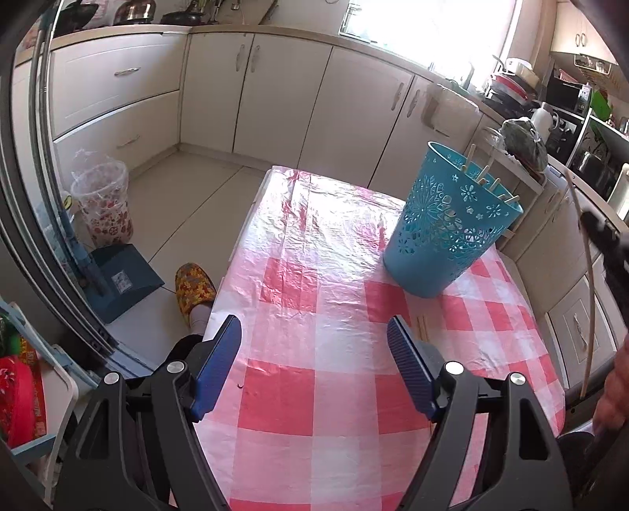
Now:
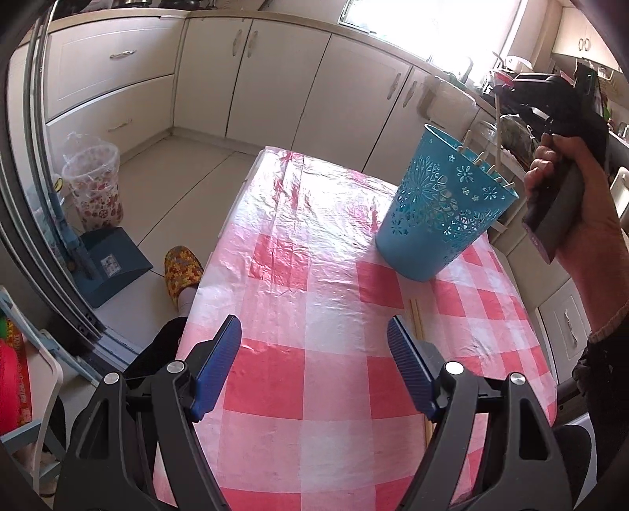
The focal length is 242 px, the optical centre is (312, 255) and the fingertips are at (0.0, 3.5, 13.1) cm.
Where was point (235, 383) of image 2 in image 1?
[248, 403]
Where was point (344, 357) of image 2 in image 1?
[353, 376]
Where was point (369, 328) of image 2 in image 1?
[377, 347]
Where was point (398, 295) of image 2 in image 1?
[405, 313]
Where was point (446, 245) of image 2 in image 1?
[451, 263]
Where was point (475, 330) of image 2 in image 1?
[483, 343]
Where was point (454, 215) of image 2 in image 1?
[459, 234]
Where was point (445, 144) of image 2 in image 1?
[448, 163]
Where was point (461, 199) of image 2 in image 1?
[465, 218]
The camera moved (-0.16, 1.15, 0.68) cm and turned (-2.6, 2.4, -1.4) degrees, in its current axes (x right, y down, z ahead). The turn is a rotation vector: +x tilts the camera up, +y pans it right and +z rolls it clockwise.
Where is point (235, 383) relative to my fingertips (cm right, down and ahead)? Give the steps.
Same point in image 1: (248, 403)
Lens distortion: too large to triangulate
Depth ≈ 14.0 cm
Right of the camera ≈ -5.2 cm
Down from the camera ≈ 8.6 cm
Offset = (right, down, depth) − fingertips = (-5.2, 8.6, 14.0) − (0.0, 3.5, 13.1) = (-5.2, 5.1, 0.9) cm
Between the fingers? no
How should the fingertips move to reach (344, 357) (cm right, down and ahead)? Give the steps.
Same point in image 1: (353, 376)
Lens distortion: too large to triangulate
Depth ≈ 18.2 cm
Right of the camera ≈ 2.6 cm
Down from the camera ≈ 8.2 cm
Offset = (right, down, depth) − fingertips = (2.6, 8.2, 18.2) − (0.0, 3.5, 13.1) = (2.6, 4.7, 5.1) cm
Between the fingers? no
